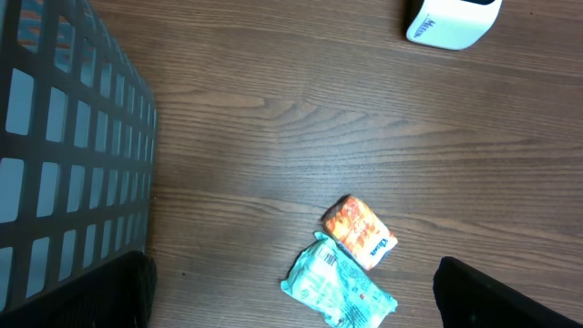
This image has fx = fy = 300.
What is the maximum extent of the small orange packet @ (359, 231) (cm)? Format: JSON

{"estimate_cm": 8.0}

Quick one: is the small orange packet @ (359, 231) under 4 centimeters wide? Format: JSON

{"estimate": false}

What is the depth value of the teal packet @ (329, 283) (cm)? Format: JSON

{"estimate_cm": 33.6}

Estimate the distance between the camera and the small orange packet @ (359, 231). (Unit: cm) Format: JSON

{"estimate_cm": 33.7}

